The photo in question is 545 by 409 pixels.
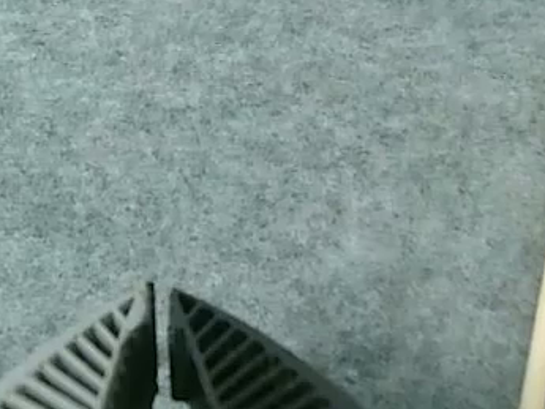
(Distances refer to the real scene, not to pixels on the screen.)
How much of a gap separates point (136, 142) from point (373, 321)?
8.3 centimetres

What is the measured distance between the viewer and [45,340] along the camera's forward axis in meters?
0.175

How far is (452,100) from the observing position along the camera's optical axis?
197 mm

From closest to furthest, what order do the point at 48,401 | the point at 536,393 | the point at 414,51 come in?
the point at 48,401 < the point at 536,393 < the point at 414,51

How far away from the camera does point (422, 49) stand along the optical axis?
0.675 feet

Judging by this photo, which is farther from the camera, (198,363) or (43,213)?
(43,213)

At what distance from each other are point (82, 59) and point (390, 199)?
0.105 metres

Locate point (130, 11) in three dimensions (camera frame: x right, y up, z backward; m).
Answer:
(-0.046, 0.062, -0.226)

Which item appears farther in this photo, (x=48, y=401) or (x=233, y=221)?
(x=233, y=221)

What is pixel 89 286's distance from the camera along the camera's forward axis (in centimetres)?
18.2

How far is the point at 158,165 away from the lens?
0.645 ft

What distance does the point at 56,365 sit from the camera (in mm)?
105

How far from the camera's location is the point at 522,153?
0.188 m

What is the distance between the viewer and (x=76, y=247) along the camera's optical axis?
0.615 feet

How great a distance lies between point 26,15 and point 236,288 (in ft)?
0.402

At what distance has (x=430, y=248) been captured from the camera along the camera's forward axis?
0.588 feet

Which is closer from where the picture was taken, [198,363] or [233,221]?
[198,363]

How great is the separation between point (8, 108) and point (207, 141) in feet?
0.213

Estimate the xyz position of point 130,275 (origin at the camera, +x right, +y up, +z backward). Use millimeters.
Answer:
(-37, -18, -182)

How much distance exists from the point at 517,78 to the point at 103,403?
0.488 feet

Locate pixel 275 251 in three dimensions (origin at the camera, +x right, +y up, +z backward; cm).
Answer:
(0.1, -1.2, -18.1)

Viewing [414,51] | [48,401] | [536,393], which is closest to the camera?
[48,401]
